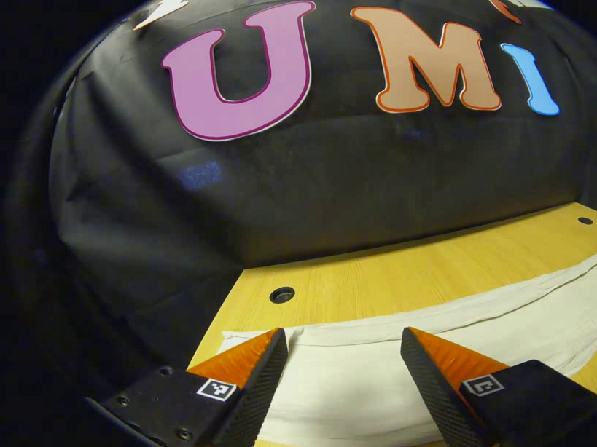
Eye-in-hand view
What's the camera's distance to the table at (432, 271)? ~14.2 inches
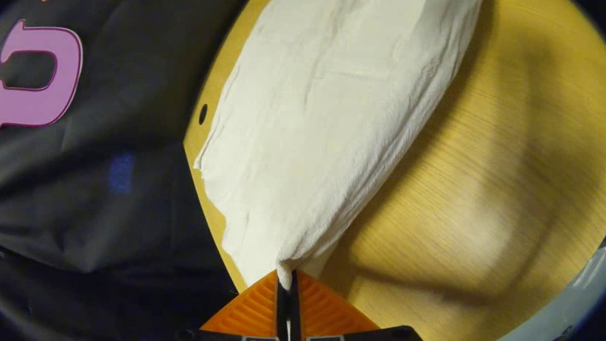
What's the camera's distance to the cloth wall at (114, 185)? ~19.3 inches
